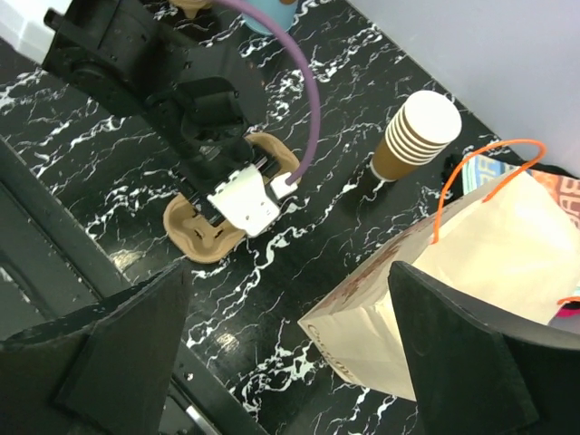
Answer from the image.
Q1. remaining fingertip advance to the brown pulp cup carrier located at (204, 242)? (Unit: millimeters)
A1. 231 millimeters.

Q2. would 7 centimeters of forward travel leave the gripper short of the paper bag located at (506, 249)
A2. Yes.

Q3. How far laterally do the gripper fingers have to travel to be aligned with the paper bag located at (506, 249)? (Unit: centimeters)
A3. Right 24.5 centimeters.

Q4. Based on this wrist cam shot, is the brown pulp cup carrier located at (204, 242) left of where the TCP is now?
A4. Yes.

